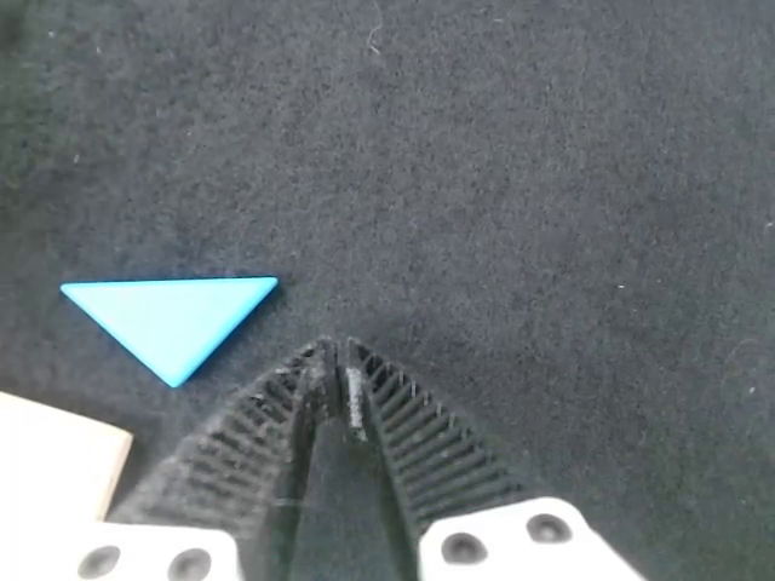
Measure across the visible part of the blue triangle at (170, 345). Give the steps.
Actual span ≈ 2.5 cm
Endpoints: (168, 280), (172, 387)
Apparent span = √((172 − 168)² + (387 − 280)²) = 107 px
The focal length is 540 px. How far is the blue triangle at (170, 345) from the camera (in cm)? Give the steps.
Distance = focal length × actual span / apparent span = 540 × 2.5 / 107 = 12.6 cm
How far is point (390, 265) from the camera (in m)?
0.142
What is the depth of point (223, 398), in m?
0.133
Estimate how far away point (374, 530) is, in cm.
13.7
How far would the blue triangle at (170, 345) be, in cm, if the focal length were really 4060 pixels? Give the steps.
Distance = focal length × actual span / apparent span = 4060 × 2.5 / 107 = 94.9 cm
